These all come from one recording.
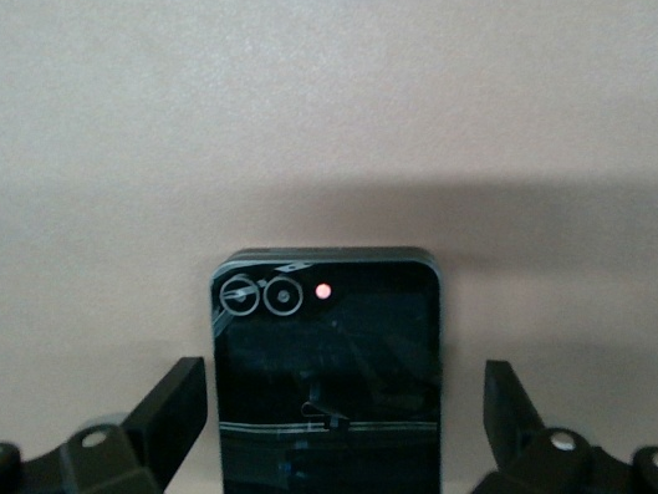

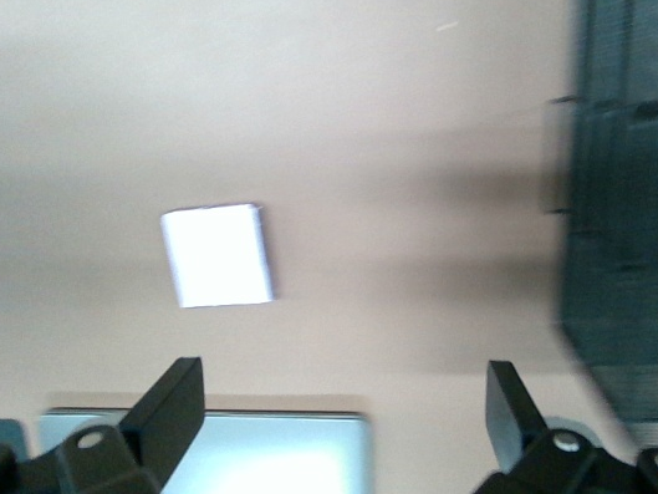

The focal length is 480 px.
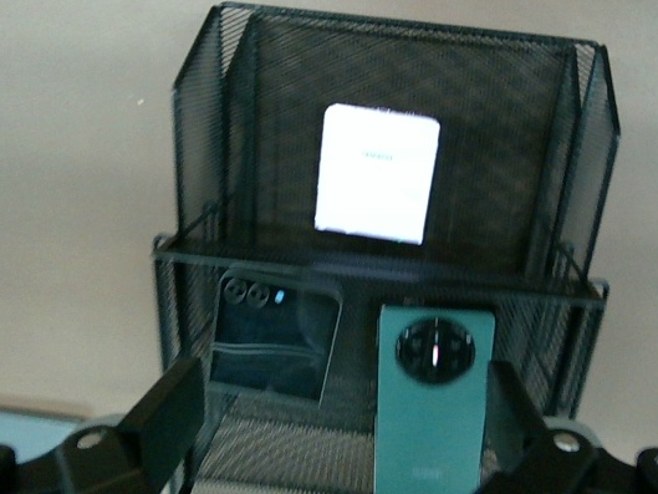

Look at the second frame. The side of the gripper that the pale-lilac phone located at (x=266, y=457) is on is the left.
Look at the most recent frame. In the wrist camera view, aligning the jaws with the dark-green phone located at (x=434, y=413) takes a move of 1.8 in right and 3.5 in down.
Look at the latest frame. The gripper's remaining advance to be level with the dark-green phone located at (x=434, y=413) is 4.9 in.
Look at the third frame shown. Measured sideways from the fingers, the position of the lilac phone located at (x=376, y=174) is 0.4 in right.
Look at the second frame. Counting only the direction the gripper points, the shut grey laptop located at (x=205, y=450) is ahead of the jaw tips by 10.3 in.
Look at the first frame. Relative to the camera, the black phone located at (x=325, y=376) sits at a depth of 5.9 in.
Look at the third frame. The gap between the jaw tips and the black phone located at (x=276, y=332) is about 5.6 in.
